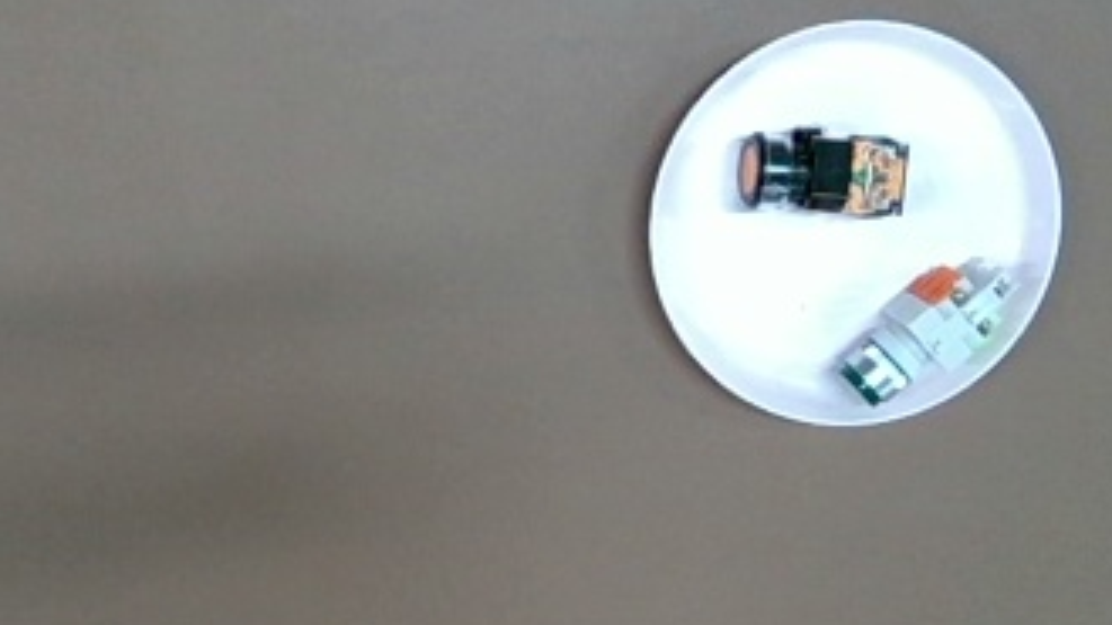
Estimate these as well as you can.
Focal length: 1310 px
**Question:** depth from camera for the white plate
(Unit: inches)
**Answer:** 24.0 inches

**Question:** width check, the white plate vs 3 inches: is it wider
(yes/no)
**Answer:** Yes

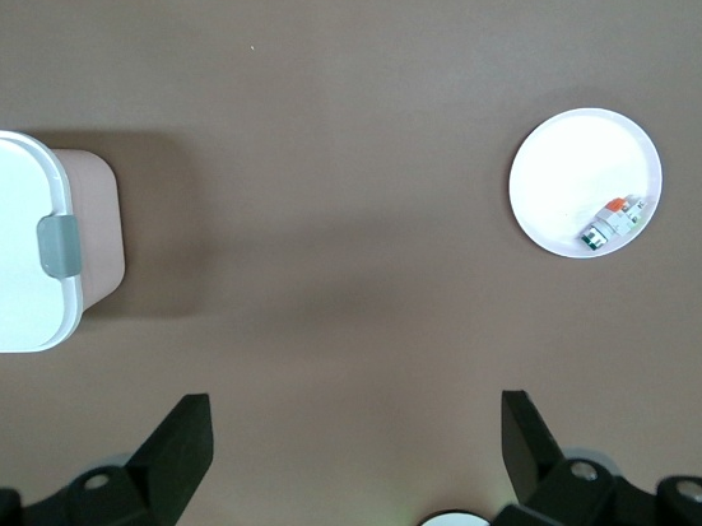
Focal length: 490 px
**Question:** depth from camera for the white plate at x=587, y=157
(Unit: inches)
**Answer:** 24.0 inches

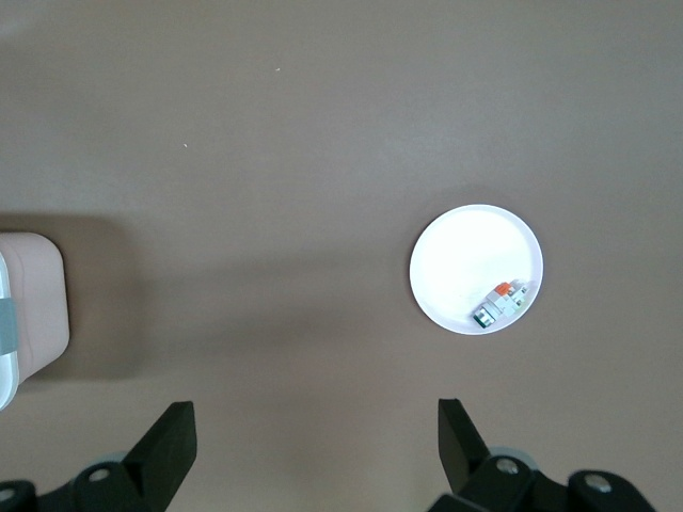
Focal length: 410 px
**Question:** depth from camera for the plate at x=477, y=248
(Unit: inches)
**Answer:** 23.0 inches

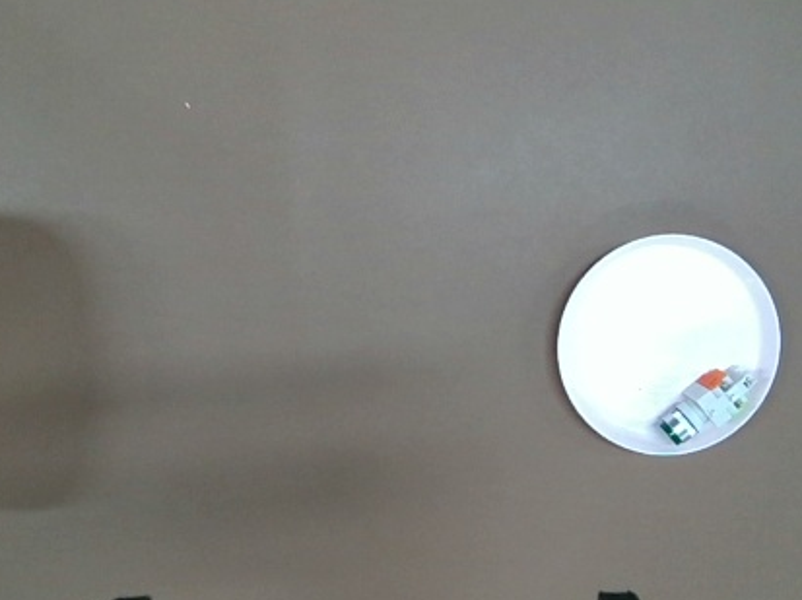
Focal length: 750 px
**Question:** depth from camera for the white plate
(Unit: inches)
**Answer:** 24.8 inches

